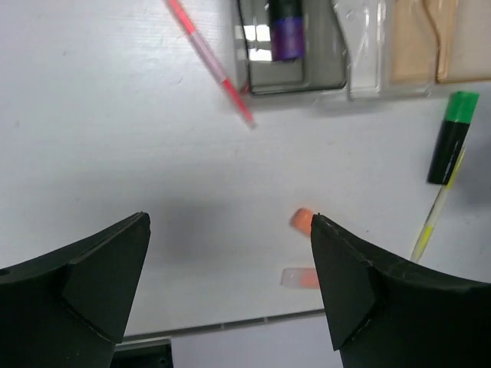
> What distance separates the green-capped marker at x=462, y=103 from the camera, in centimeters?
Close to 32 cm.
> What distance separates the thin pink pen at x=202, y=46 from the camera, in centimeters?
Close to 27 cm.
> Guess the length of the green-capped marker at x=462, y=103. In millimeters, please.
Approximately 103 mm.
